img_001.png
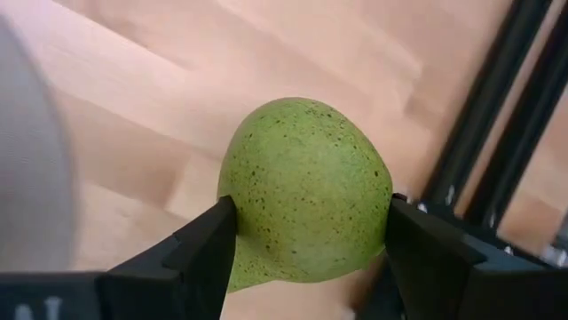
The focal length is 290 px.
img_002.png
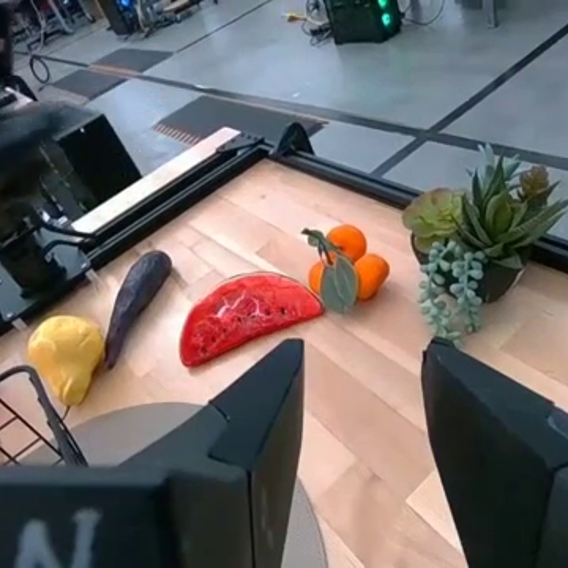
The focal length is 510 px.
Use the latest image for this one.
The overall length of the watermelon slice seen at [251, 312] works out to 0.136 meters.
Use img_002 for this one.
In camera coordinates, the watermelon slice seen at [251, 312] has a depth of 0.510 meters.
